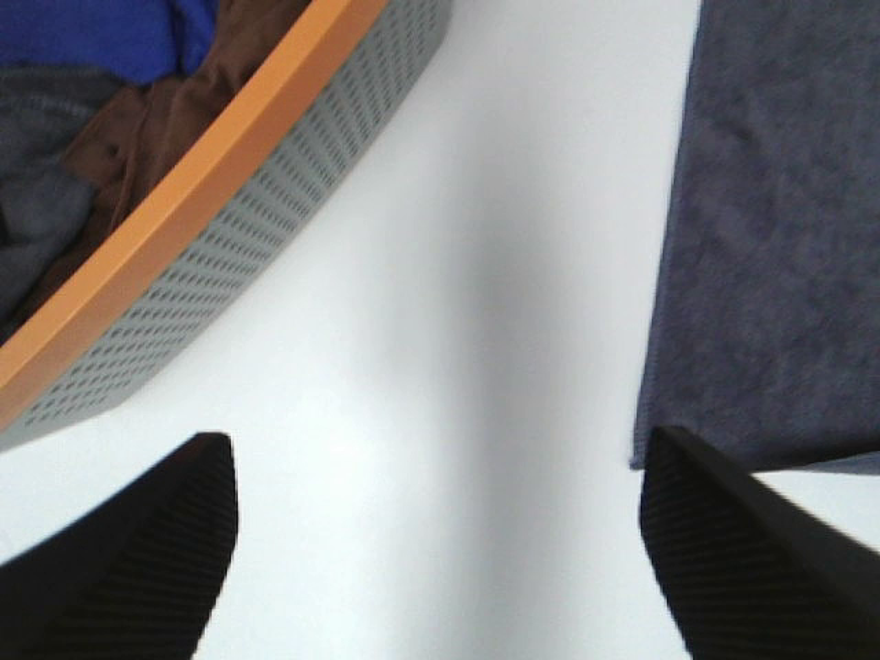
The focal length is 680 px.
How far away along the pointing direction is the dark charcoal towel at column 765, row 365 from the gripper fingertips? 24.6 centimeters
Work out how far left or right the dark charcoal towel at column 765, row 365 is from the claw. 19.0 centimeters right
